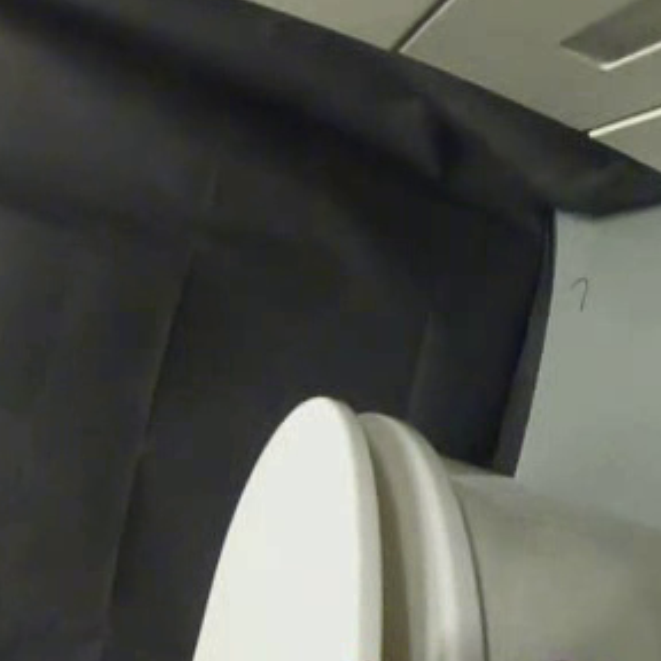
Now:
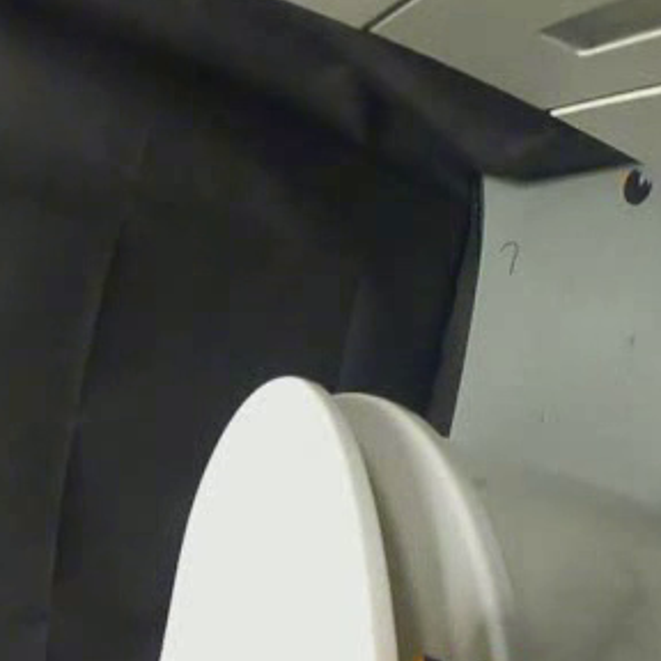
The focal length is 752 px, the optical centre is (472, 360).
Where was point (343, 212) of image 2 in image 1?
[416, 246]
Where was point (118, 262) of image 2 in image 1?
[190, 292]
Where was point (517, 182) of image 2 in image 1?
[589, 217]
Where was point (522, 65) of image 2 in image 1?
[556, 84]
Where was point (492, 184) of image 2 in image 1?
[564, 220]
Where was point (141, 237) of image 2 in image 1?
[214, 267]
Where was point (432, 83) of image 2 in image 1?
[493, 114]
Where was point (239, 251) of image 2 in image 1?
[312, 283]
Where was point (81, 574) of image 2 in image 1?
[139, 597]
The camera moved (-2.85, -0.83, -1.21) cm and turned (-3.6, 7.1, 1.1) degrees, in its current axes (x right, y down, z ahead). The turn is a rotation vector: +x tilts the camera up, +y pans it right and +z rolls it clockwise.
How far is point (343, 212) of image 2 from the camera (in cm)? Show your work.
Same point in image 1: (416, 246)
Lens distortion: too large to triangulate
Depth by eye ≈ 103.1 cm
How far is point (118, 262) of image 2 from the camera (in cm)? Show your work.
Same point in image 1: (190, 292)
Lens distortion: too large to triangulate
Depth by eye ≈ 90.7 cm
